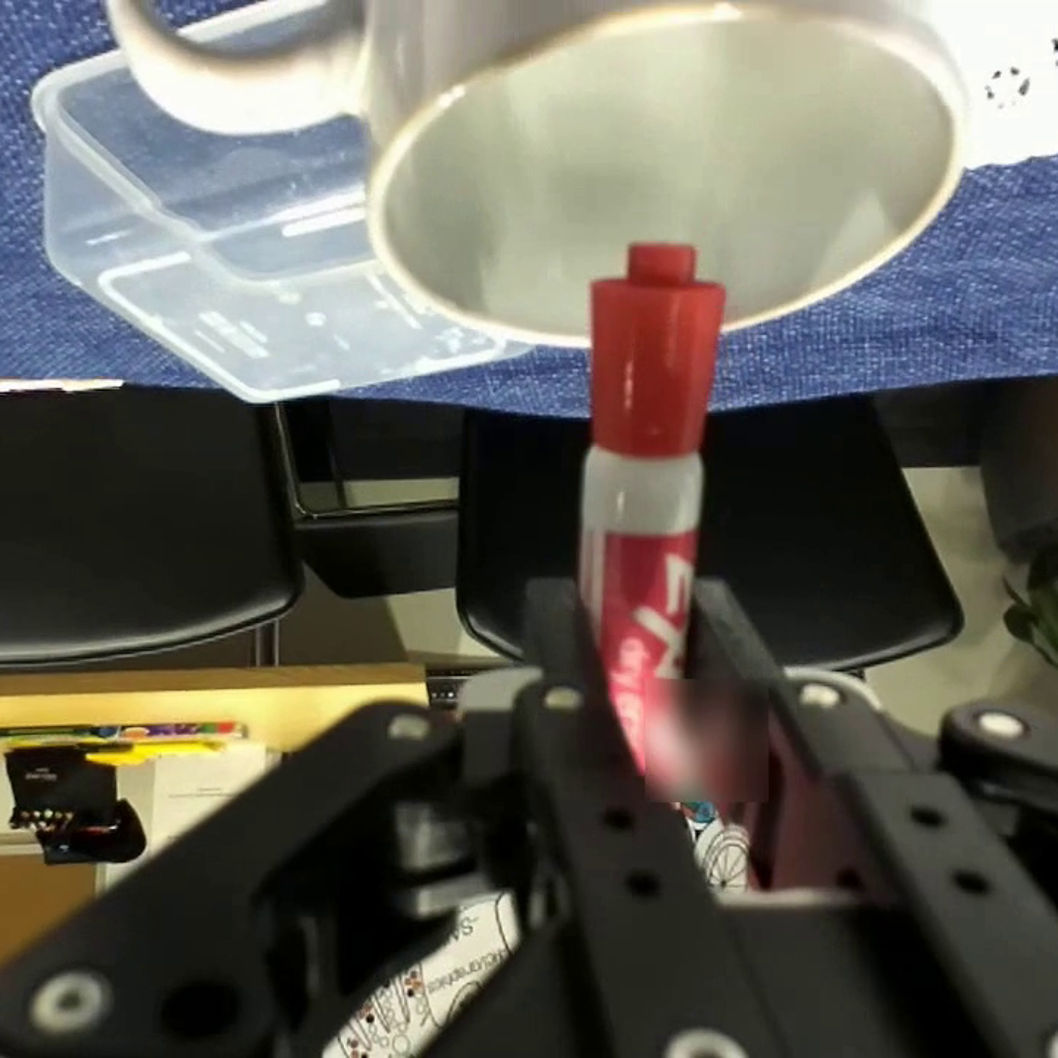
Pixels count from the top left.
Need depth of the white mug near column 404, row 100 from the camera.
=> 146 millimeters.
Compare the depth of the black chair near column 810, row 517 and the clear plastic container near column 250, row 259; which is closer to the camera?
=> The clear plastic container.
